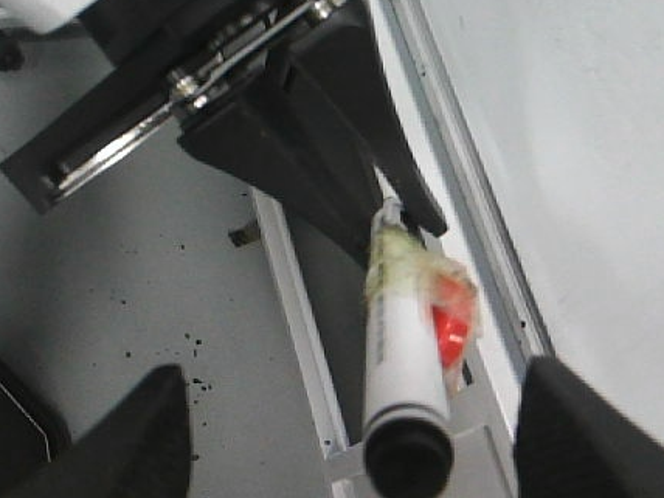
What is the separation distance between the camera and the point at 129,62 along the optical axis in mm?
194

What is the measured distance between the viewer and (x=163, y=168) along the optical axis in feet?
3.985

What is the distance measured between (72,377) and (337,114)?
38.01 inches

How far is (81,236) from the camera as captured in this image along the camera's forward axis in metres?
1.149

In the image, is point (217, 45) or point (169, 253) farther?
point (169, 253)

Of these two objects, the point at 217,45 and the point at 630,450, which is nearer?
the point at 630,450

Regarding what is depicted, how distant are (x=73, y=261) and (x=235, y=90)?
1.005 meters

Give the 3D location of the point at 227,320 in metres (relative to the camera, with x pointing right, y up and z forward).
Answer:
(-0.156, -0.106, 1.148)

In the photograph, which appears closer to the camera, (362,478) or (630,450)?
(630,450)

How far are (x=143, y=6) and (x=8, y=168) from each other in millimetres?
64

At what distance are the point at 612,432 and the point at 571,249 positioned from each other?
192 millimetres

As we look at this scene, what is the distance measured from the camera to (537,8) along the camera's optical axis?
0.261 metres

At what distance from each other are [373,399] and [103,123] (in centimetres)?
11.8

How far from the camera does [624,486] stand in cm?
7.7

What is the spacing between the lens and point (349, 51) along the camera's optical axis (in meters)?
0.188

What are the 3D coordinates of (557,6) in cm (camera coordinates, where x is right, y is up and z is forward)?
(7.6, 8.2, 25.0)

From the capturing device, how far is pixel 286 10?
18.5 cm

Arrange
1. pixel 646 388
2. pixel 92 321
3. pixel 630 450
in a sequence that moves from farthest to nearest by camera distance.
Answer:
1. pixel 92 321
2. pixel 646 388
3. pixel 630 450

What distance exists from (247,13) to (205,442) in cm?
96.3

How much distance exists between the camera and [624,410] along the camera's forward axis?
261 millimetres

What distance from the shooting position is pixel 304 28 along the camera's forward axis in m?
0.186

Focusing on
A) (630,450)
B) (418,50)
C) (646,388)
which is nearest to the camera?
(630,450)

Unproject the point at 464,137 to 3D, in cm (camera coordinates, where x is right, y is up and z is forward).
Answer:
(5.8, 4.9, 32.9)
